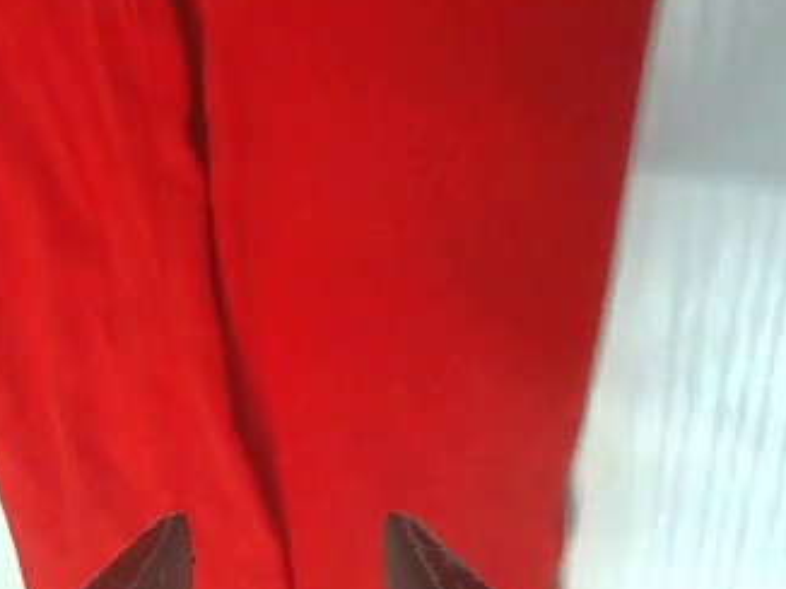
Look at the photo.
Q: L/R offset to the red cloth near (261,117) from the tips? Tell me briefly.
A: It comes to 0.6cm left.
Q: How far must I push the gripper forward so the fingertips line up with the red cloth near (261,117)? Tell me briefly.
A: Still 11.5cm.
